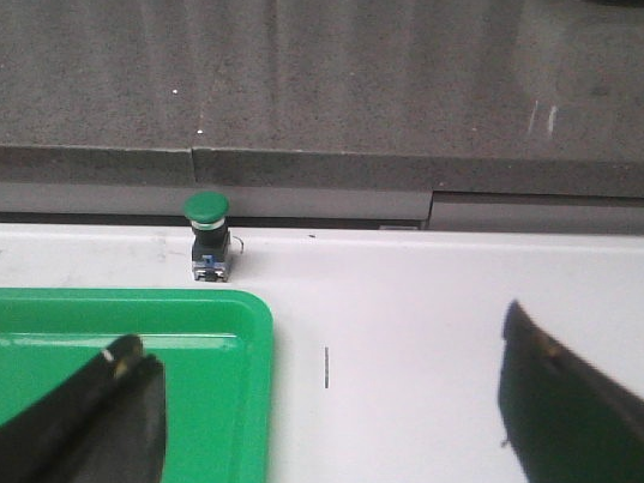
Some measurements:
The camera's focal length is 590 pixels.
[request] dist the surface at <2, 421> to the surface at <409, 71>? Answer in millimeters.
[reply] It comes to 517 mm.
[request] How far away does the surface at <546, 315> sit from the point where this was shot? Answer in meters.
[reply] I'd estimate 0.516 m.
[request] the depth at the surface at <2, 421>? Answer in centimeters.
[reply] Depth: 42.2 cm.
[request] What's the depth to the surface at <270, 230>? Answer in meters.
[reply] 0.593 m or so.
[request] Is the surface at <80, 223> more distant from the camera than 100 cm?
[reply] no
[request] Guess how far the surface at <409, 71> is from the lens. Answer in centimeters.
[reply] It's about 66.8 cm away.
